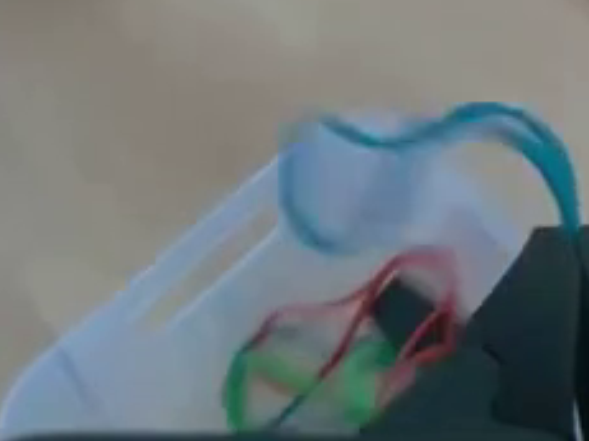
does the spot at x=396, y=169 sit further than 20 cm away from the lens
Yep.

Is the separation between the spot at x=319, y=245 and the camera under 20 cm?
Nope.

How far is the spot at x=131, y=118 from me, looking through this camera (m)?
0.351

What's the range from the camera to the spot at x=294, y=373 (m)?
0.295

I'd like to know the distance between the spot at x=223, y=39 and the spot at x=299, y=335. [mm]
132

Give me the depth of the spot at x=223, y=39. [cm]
35.6

